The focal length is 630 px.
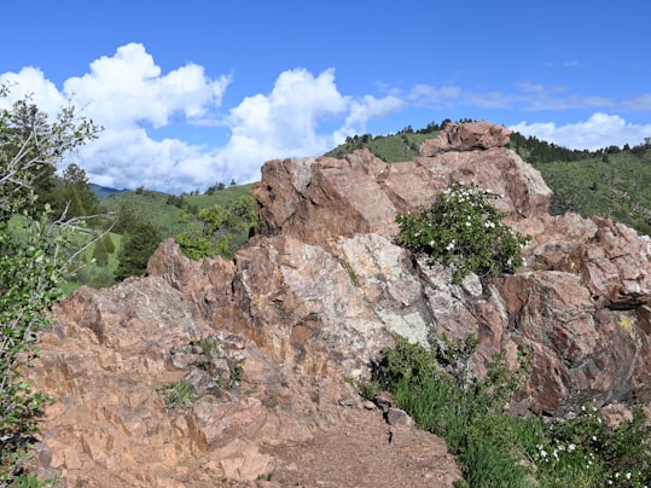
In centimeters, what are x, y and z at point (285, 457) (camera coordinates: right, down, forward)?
(-47, 250, 713)

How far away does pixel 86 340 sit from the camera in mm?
7908

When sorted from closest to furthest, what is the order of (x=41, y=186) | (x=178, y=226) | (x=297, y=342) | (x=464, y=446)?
(x=41, y=186) → (x=464, y=446) → (x=297, y=342) → (x=178, y=226)

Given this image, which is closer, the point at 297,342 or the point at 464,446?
the point at 464,446

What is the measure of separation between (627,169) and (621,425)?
63461 millimetres

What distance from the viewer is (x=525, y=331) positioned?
10358 mm

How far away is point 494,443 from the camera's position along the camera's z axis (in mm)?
7988

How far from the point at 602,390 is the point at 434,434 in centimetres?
343

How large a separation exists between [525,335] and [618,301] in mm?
1690

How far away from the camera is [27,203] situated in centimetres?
428

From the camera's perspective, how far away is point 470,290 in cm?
1074

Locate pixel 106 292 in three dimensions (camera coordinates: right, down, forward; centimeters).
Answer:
(-304, 69, 863)

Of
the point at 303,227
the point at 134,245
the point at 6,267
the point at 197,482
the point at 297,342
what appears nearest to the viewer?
the point at 6,267

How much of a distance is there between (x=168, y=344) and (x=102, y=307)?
1122mm

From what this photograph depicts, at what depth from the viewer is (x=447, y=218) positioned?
1130 centimetres

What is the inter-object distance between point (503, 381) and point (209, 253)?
7.63 m

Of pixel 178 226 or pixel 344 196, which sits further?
pixel 178 226

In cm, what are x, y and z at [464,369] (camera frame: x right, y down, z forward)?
(221, 200, 990)

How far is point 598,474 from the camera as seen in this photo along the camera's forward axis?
29.6 ft

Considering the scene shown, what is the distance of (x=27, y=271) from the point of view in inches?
147

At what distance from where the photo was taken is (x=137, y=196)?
50933mm

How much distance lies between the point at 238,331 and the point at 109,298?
2.10 m

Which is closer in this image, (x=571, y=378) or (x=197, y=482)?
(x=197, y=482)
